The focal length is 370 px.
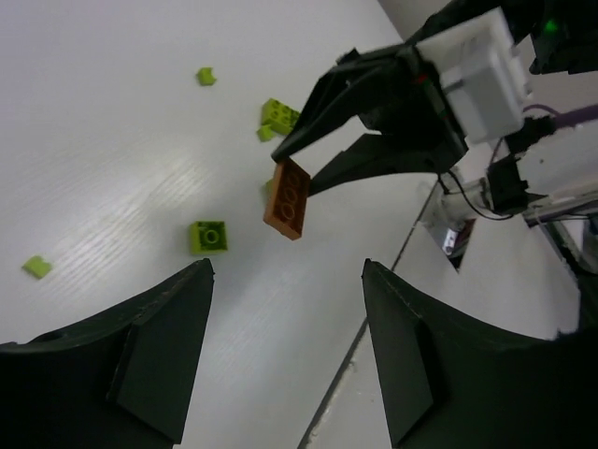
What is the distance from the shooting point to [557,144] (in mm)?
499

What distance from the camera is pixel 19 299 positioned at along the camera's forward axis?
10.89 inches

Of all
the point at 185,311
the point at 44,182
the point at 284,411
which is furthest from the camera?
the point at 284,411

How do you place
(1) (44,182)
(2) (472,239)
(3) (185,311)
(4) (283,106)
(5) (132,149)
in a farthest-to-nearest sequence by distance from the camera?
(2) (472,239) → (4) (283,106) → (5) (132,149) → (1) (44,182) → (3) (185,311)

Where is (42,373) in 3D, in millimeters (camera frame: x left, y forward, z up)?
(39, 55, -22)

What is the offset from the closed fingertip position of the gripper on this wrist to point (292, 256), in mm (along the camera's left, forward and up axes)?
(5, 297, -20)

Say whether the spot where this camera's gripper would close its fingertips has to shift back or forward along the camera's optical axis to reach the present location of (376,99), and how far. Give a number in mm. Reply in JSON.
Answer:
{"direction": "forward", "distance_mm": 76}

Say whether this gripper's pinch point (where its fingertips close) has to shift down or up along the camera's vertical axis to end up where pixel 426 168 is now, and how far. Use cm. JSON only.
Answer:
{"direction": "up", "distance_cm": 5.6}

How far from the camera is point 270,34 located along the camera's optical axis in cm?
52.3

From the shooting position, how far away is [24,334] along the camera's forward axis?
27.3cm

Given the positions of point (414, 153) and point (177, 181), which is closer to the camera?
point (414, 153)

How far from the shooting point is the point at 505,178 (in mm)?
570

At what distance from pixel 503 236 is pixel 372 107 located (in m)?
0.716

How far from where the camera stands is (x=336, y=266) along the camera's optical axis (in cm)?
48.7

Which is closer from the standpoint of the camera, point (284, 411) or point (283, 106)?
point (284, 411)

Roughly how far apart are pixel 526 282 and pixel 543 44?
714 mm

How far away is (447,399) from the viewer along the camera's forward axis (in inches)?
2.60

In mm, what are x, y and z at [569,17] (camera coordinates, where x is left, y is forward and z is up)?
(-170, 232, 132)

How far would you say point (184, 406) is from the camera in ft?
0.384

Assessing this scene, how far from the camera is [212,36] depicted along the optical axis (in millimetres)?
457

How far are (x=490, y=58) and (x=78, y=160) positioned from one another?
33.0 cm

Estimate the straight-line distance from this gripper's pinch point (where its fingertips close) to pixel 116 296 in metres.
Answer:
0.234

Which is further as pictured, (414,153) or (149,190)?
(149,190)

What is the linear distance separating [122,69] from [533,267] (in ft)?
3.061

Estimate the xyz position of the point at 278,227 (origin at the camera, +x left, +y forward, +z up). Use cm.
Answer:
(1.7, 26.0, -0.2)

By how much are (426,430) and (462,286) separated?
637 mm

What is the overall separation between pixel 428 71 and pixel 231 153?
0.885 ft
